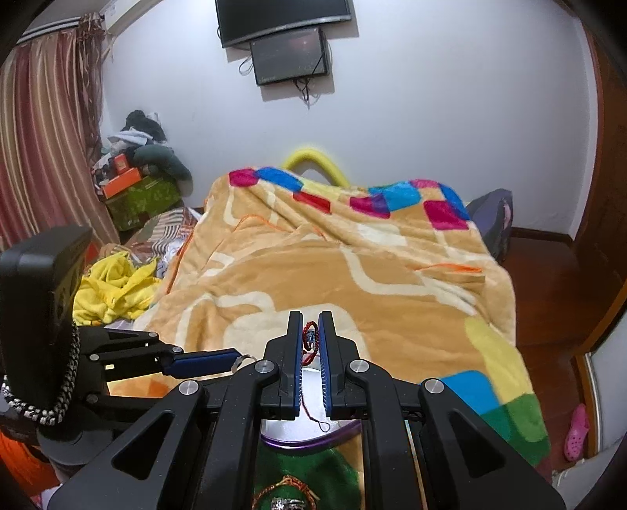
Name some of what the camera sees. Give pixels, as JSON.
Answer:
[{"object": "red string bracelet", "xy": [310, 341]}]

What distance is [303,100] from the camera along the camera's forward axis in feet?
3.678

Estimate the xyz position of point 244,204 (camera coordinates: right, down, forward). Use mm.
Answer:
(-160, -144, 615)

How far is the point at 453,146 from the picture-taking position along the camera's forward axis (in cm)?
104.7

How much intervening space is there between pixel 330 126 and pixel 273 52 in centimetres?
53.5

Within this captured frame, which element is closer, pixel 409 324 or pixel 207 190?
pixel 409 324

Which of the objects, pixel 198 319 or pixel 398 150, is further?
pixel 398 150

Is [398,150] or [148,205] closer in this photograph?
[398,150]

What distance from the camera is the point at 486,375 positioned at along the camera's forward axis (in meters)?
0.185

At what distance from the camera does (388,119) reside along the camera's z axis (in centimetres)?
107.7

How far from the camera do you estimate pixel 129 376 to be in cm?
11.5

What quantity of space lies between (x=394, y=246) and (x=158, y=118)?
5.963 feet

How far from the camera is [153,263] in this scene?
0.652m

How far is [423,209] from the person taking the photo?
22.60 inches

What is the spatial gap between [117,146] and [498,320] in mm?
2080

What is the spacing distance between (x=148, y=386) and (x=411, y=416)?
262mm

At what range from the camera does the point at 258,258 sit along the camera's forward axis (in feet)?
1.256

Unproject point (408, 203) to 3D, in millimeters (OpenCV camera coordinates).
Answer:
(281, -152, 602)
